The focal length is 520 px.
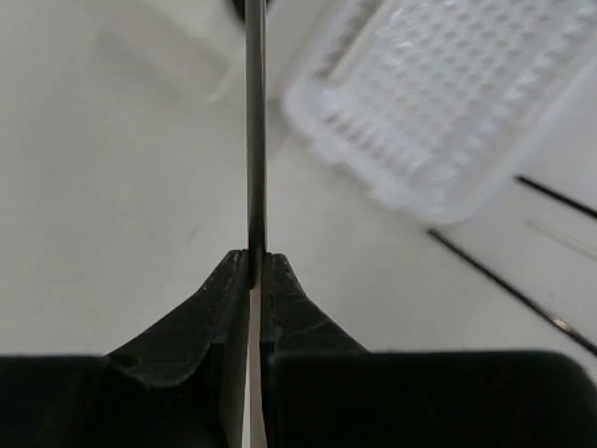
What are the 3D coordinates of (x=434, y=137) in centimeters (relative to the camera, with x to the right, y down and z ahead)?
(6.8, -4.4, 26.4)

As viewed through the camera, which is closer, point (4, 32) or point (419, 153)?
point (419, 153)

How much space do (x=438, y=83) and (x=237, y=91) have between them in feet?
0.35

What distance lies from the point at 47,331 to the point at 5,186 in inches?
4.05

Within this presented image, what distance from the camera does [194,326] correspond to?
9.0 centimetres

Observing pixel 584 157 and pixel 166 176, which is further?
pixel 166 176

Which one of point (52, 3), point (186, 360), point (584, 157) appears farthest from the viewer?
point (52, 3)

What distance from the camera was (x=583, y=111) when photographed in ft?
0.82

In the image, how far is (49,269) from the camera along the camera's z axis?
34.0 centimetres

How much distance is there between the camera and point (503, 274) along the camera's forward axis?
27.8cm

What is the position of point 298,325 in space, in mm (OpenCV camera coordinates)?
(0, 17, 91)

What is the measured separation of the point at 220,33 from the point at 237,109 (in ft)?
0.14

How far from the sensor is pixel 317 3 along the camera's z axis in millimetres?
218

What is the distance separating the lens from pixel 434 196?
0.822ft

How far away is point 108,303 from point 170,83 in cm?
14.9

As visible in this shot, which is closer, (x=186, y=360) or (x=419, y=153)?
(x=186, y=360)

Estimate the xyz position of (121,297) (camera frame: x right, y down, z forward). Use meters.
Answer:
(-0.114, 0.047, 0.333)

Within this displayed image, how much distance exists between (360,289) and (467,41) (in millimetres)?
141

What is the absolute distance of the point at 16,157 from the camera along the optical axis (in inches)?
12.75

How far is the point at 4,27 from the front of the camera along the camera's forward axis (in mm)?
304

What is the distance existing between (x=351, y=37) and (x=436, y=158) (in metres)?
0.07

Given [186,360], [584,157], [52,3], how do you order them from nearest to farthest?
[186,360]
[584,157]
[52,3]

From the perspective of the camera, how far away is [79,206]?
0.32 metres
